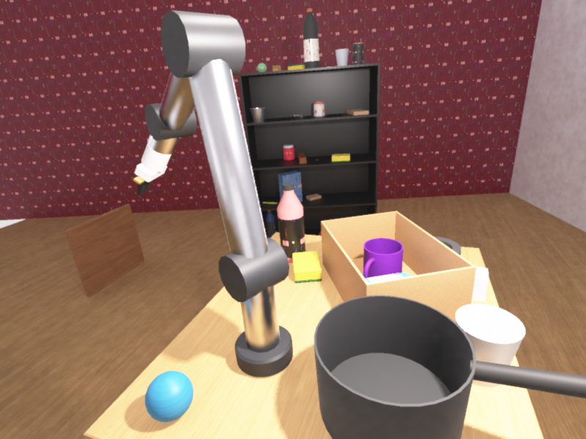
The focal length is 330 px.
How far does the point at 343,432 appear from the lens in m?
0.406

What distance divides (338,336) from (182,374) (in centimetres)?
24.0

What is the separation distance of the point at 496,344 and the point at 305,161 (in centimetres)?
182.7

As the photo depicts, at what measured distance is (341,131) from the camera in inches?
91.20

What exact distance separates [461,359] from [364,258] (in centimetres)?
32.8

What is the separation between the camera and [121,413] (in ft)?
1.625

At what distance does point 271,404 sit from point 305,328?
0.171 meters

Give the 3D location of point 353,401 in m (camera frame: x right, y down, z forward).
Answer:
(0.067, 0.202, 0.371)

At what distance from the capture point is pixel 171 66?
43.7 centimetres

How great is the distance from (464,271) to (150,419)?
1.795 ft

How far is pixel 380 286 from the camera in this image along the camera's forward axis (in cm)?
55.7

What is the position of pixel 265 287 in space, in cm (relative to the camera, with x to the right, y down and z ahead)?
(-4.1, 10.2, 50.0)

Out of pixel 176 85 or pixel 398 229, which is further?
pixel 398 229

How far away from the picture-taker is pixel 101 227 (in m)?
2.507

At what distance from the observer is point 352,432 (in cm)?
39.3

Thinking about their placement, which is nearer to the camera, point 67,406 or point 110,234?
point 67,406

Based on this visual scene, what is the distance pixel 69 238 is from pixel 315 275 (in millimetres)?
2174

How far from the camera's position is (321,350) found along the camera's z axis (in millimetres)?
488

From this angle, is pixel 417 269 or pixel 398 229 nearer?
pixel 417 269

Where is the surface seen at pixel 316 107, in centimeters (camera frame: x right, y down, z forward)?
(14.5, -70.2, 210.3)

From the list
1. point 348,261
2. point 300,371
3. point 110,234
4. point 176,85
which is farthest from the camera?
point 110,234

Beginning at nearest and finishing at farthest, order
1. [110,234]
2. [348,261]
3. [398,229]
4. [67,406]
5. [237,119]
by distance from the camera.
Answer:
[237,119] < [348,261] < [398,229] < [67,406] < [110,234]

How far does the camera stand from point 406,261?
82.6cm
